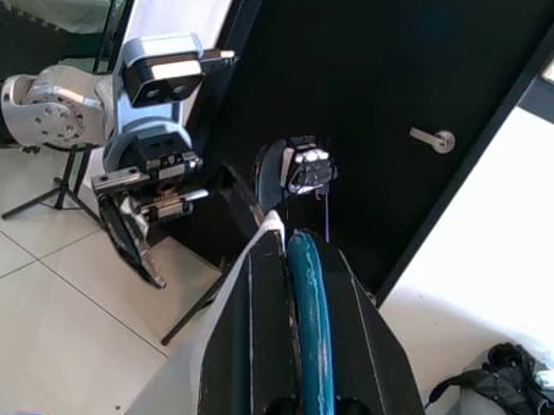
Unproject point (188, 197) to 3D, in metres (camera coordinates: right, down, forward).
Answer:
(-0.061, -0.007, 0.337)

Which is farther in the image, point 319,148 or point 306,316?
point 319,148

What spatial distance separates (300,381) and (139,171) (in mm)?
267

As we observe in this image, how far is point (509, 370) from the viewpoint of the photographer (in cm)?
123.1

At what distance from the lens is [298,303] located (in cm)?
7.8

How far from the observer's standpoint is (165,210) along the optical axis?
12.87 inches

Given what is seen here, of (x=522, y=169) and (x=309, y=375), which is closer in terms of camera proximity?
(x=309, y=375)

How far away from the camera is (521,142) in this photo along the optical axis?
1199mm

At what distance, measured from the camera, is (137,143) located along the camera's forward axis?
0.322 m

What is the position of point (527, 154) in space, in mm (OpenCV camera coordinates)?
(610, -131, 1200)

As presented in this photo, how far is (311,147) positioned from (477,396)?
71.8cm

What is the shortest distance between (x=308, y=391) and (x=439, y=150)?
1302mm

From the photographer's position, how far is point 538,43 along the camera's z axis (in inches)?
44.70

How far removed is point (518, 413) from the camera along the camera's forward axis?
1.176 meters

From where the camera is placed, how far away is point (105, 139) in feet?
1.183

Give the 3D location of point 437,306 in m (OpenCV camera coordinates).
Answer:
(0.437, 0.269, 1.361)

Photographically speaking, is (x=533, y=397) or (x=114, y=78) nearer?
(x=114, y=78)

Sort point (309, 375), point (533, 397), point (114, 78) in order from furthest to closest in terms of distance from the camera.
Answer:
point (533, 397) → point (114, 78) → point (309, 375)

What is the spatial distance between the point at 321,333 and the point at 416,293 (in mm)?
1373

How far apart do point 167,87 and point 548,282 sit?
4.017 feet

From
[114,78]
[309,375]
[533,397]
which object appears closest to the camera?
[309,375]

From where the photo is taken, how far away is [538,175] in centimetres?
120.1

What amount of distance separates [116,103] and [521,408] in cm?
121.2
